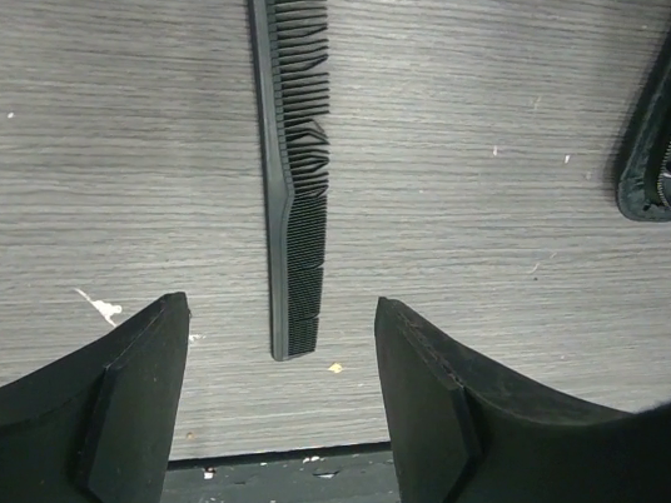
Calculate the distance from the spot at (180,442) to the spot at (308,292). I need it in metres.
0.106 metres

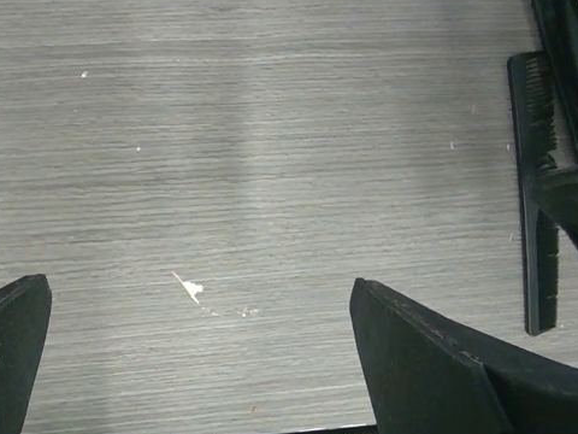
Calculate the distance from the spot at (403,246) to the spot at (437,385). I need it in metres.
0.222 metres

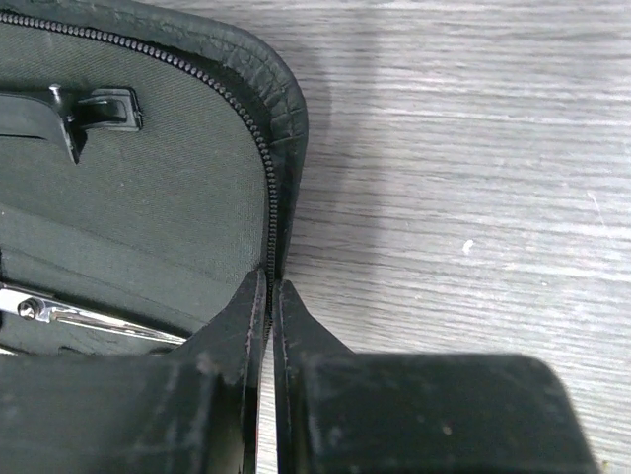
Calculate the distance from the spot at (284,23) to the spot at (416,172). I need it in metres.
0.063 metres

